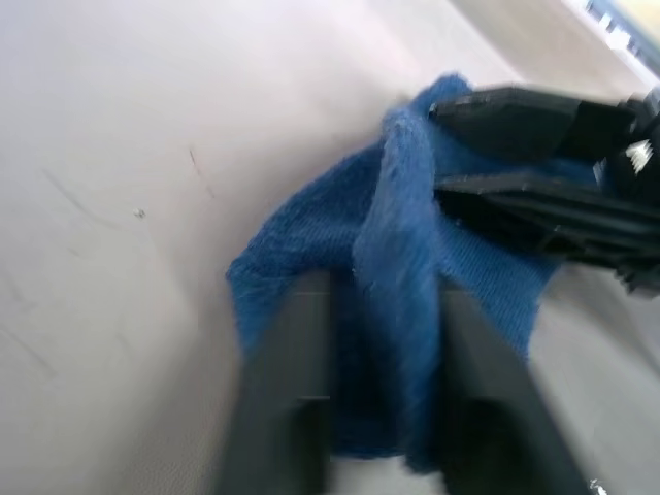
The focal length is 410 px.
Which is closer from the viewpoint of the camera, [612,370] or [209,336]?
[209,336]

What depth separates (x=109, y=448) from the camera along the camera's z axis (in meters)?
0.072

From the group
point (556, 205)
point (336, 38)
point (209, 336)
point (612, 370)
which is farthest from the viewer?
point (336, 38)

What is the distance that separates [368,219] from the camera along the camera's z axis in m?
0.086

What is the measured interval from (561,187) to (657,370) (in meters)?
0.098

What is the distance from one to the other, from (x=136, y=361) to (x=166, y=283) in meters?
0.018

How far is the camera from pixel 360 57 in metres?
0.179

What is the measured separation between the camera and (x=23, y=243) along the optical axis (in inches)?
3.26

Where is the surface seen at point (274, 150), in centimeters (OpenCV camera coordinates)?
(-1.7, -3.0, 12.5)

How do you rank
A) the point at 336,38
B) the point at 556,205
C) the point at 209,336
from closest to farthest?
1. the point at 209,336
2. the point at 556,205
3. the point at 336,38

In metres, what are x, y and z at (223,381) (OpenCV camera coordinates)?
(-0.022, 0.028, 0.085)

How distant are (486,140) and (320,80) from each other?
0.067 metres

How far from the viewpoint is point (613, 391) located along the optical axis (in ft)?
0.456

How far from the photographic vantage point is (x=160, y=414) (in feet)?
0.254

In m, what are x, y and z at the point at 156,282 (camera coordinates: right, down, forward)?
(-0.039, 0.007, 0.090)

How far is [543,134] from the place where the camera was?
143 mm

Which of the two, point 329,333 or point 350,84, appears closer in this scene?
point 329,333

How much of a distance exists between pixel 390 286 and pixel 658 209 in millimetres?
98

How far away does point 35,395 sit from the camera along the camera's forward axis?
71 mm

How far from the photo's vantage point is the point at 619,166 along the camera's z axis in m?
0.138

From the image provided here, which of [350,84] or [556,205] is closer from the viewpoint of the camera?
[556,205]

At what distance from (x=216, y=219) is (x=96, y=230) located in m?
0.027

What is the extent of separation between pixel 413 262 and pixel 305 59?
0.122 meters
